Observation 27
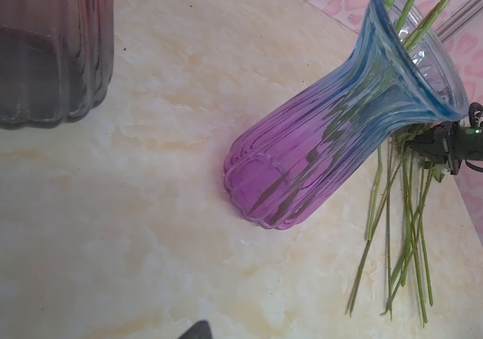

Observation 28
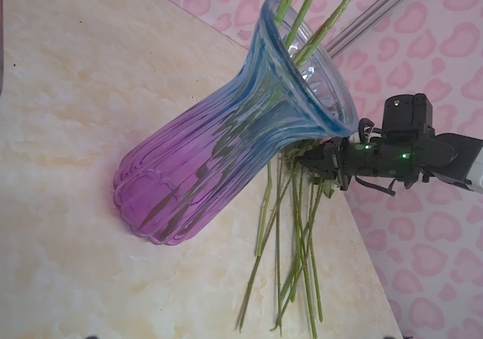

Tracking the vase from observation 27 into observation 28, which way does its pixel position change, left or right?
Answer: left
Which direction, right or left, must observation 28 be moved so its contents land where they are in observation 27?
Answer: right
